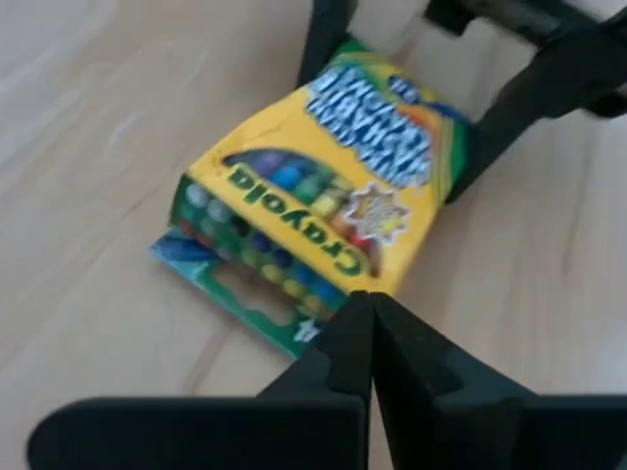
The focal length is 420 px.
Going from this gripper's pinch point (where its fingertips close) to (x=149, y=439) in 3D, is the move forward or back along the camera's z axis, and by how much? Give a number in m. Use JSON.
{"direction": "back", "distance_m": 0.072}

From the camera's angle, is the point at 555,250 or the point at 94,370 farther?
the point at 555,250

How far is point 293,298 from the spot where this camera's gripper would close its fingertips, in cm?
3.7

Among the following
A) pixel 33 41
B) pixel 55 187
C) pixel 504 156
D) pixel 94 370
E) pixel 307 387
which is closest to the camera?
pixel 307 387

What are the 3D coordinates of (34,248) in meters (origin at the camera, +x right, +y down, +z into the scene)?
(-0.092, 0.005, 0.143)

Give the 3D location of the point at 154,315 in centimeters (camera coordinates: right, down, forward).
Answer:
(-5.3, 2.7, 14.2)

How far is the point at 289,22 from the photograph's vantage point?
8.43 inches

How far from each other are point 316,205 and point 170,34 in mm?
123

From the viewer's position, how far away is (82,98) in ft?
0.561

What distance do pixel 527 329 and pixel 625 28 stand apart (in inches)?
4.65

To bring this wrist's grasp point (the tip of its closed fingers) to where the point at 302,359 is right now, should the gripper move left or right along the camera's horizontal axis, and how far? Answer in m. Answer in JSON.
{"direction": "left", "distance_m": 0.017}

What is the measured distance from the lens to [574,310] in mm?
178

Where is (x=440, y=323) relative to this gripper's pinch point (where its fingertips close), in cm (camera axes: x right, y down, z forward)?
(3.5, 1.4, 5.3)

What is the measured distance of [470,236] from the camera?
18.2 cm

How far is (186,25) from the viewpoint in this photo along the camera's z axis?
0.198 meters

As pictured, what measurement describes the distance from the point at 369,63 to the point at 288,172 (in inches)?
2.40

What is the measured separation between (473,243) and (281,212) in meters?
0.097

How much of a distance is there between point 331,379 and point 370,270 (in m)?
0.065

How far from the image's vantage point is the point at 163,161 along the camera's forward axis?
167 millimetres

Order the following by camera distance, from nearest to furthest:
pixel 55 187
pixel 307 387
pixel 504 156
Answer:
pixel 307 387 < pixel 55 187 < pixel 504 156

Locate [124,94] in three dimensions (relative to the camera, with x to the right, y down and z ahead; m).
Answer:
(-0.077, -0.057, 0.176)

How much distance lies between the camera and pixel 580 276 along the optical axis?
186 millimetres

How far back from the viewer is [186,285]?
14.9 cm

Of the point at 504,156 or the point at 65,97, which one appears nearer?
the point at 65,97

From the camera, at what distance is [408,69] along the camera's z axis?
0.713 ft

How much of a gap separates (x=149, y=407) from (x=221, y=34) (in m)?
0.199

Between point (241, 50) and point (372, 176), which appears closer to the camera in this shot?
point (372, 176)
